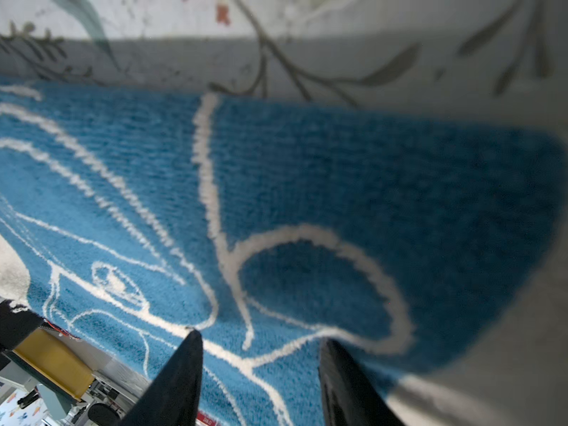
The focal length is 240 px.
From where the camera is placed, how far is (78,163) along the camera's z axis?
0.241 ft

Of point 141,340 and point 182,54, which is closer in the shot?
point 182,54

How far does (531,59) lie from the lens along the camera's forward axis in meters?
0.043

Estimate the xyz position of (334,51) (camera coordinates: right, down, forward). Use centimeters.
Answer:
(1.0, -3.2, 5.0)

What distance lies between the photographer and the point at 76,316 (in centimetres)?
16.7

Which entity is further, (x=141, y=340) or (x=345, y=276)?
(x=141, y=340)

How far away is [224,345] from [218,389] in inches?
1.90

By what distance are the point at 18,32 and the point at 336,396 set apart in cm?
15.9

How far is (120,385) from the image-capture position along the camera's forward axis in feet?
1.911

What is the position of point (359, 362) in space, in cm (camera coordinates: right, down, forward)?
(2.7, 5.1, 9.2)

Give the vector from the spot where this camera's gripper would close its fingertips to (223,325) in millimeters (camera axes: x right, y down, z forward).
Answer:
(-18, -1, 13)

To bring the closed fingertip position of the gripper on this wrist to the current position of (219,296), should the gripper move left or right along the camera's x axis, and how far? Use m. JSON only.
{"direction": "left", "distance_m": 0.017}

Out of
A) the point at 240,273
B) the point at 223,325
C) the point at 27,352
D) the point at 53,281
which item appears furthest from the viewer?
the point at 27,352

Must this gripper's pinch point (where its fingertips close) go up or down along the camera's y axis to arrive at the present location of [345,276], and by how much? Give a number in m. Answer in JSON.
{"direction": "up", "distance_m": 0.030}

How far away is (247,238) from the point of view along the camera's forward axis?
79 millimetres

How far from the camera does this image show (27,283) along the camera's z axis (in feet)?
0.560

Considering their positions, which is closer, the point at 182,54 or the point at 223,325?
the point at 182,54

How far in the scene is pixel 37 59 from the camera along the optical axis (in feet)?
0.251

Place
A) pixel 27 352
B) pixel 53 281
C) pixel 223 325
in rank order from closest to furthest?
pixel 223 325
pixel 53 281
pixel 27 352

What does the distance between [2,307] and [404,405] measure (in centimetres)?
51.9

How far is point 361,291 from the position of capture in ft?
0.249

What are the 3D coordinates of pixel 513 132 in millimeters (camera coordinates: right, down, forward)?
(42, -14, 48)

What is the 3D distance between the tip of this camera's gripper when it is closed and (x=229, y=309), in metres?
0.018

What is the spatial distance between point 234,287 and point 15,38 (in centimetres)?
11.6

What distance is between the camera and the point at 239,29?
0.053 meters

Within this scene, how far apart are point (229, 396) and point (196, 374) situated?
0.084 m
